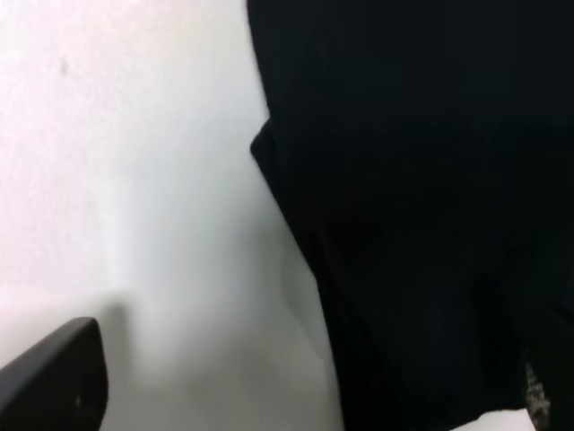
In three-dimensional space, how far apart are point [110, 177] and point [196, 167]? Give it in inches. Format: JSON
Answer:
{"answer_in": 0.8}
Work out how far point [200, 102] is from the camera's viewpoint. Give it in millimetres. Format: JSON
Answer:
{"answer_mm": 140}
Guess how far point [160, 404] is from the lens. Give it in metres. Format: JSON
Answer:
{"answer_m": 0.153}
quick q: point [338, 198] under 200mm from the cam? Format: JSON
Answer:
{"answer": true}
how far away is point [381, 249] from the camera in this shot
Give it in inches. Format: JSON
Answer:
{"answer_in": 6.7}
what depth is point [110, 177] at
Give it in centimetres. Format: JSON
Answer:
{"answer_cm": 13.5}
